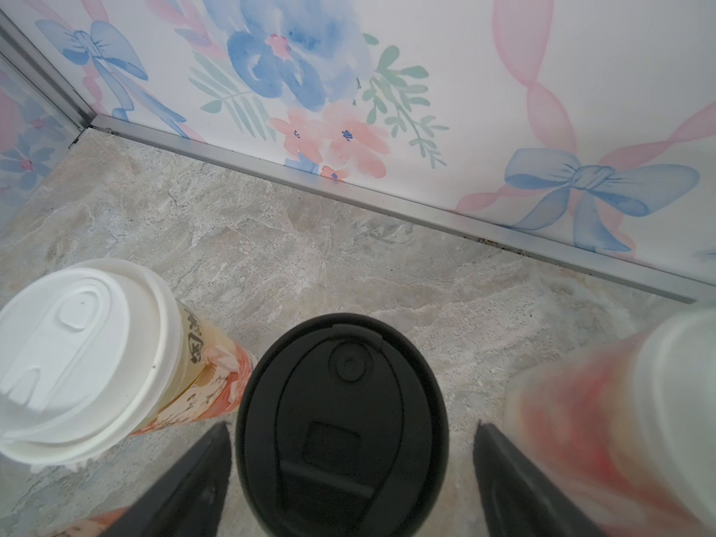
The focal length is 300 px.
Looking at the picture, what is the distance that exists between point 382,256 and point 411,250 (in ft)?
0.11

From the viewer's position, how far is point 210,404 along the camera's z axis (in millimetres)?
213

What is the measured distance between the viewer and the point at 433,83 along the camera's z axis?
256 mm

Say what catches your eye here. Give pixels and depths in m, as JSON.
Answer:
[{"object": "black-lidded cup", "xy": [343, 372], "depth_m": 0.119}, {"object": "white-lidded cup", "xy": [70, 363], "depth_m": 0.129}]

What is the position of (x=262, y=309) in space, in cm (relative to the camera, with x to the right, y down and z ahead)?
(-10.3, 4.1, 32.3)

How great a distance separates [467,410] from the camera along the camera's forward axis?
0.28 meters

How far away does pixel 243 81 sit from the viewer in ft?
1.06

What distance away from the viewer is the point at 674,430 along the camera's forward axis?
4.50 inches

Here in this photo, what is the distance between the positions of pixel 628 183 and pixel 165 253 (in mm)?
480

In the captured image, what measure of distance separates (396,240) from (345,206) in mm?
74

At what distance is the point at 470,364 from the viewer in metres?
0.29

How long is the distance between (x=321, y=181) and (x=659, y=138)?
1.057 ft

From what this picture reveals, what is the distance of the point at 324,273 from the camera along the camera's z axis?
0.34m

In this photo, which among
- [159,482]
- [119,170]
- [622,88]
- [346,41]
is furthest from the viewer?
[119,170]

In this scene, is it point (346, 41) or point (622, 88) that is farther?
point (346, 41)

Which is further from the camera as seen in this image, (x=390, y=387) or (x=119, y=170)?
(x=119, y=170)

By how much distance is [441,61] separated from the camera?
238mm

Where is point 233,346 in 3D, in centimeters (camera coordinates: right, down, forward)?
(-10.2, 5.9, 24.7)
